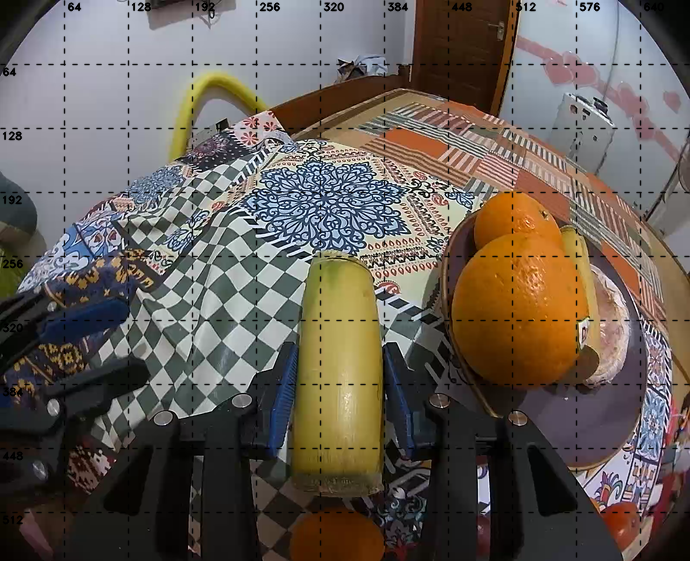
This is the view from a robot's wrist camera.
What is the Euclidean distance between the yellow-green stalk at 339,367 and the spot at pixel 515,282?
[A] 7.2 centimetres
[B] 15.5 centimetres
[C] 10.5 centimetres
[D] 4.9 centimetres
[A] 7.2 centimetres
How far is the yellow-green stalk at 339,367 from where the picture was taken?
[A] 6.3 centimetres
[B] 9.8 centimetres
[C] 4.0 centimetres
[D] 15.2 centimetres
[B] 9.8 centimetres
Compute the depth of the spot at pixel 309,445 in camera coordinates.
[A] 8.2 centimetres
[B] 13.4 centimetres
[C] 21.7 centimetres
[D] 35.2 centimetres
[A] 8.2 centimetres
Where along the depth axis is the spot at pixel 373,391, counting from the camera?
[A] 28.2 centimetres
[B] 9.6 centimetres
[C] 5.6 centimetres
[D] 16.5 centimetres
[B] 9.6 centimetres
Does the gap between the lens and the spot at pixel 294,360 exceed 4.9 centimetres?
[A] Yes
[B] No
[A] Yes
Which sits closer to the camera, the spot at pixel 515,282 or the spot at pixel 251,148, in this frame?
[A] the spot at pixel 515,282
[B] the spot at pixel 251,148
[A] the spot at pixel 515,282
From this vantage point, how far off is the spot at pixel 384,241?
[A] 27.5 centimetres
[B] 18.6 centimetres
[B] 18.6 centimetres
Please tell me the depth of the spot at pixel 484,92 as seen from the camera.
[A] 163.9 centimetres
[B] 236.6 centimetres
[A] 163.9 centimetres
